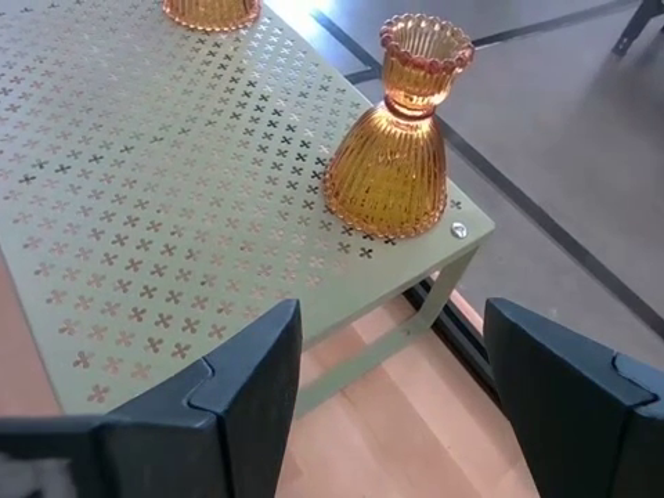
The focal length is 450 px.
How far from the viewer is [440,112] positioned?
1.908 m

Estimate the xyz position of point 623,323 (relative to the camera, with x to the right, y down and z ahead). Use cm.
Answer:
(94.8, 24.1, 140.4)

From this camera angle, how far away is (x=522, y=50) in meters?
2.293

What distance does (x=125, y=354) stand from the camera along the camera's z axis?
0.185 metres

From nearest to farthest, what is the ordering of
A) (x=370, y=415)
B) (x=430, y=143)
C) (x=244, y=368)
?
(x=244, y=368) < (x=430, y=143) < (x=370, y=415)

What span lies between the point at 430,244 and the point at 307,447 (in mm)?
163

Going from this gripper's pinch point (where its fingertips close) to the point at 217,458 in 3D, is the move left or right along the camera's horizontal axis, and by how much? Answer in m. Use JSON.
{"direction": "left", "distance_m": 0.032}

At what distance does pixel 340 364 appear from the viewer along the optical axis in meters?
0.335

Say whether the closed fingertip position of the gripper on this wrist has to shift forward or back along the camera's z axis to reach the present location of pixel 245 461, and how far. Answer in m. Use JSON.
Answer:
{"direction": "back", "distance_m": 0.040}

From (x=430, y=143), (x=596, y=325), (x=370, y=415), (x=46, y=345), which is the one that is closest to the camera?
(x=46, y=345)

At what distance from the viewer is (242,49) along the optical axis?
1.035 feet

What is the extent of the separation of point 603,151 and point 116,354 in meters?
2.192

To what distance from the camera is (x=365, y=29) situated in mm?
2202

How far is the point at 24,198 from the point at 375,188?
0.552 ft

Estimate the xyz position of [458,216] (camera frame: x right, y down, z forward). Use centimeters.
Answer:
(7.1, -1.8, 24.8)

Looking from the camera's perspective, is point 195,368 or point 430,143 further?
point 430,143

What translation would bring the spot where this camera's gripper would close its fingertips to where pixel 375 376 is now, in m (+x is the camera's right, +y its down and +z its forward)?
(0.015, 0.076, 0.223)

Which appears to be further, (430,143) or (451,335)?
(451,335)

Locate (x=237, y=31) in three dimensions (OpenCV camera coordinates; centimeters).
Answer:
(-6.8, -15.6, 32.7)

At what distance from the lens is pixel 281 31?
335 millimetres

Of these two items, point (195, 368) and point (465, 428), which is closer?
point (195, 368)

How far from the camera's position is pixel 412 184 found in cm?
22.0

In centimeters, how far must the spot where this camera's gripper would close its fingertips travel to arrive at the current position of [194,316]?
11.8

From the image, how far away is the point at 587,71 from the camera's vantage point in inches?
88.69

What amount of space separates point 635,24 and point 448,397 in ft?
9.313

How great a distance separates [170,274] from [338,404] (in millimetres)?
166

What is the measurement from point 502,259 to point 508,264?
0.026m
